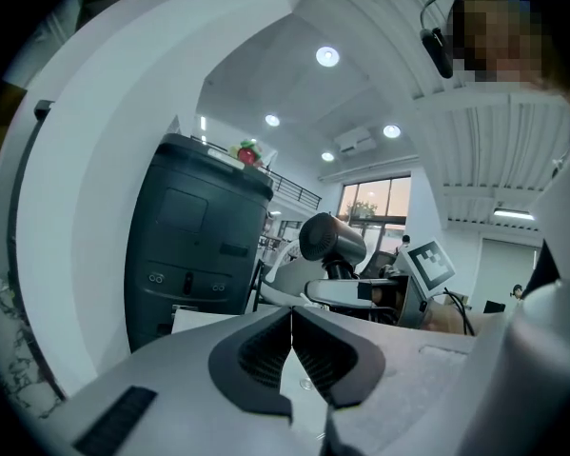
### Which is the more faraway one, the spot at pixel <220, 152> or the spot at pixel <370, 161>?
the spot at pixel <370, 161>

### checking depth order, the spot at pixel <410, 307> or the spot at pixel <258, 317> nearer the camera?
the spot at pixel <258, 317>

### Tell me the distance between the camera and the spot at pixel <415, 248>. Report lengths in cm.
13.3 centimetres

### Of the two, the spot at pixel <328, 201> and the spot at pixel <396, 178>, which is closest to the camera?
the spot at pixel <396, 178>

### Compute the norm of the vector from the spot at pixel <415, 248> to the spot at pixel <220, 152>. Report lengths in cm.
57.3 centimetres

